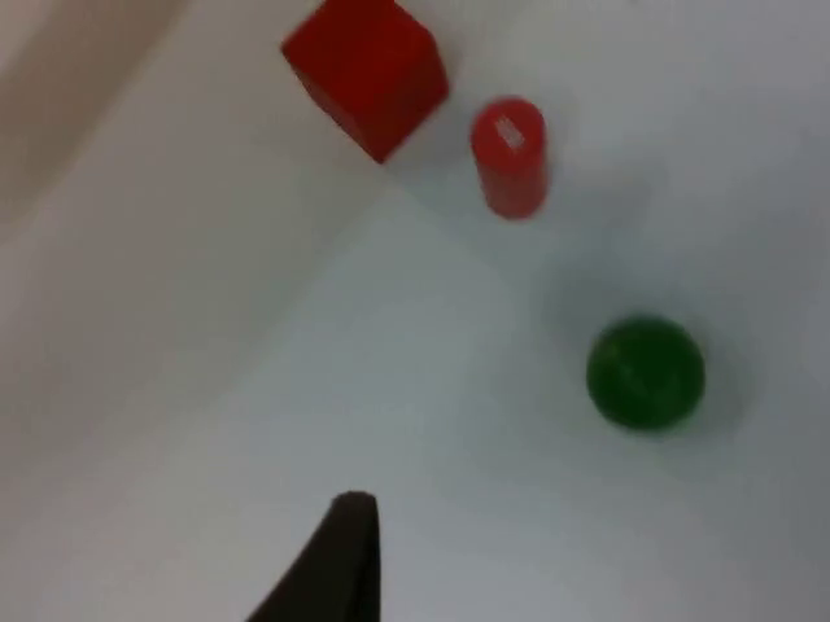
For the cylinder, is its width over 1 centimetre?
Answer:
Yes.
To pick up the ball, how wide is it across? Don't use digits.
Answer:
Four centimetres.
Work out how far the cube is from the camera's viewpoint. Don't use digits.
Answer:
Thirty-two centimetres.
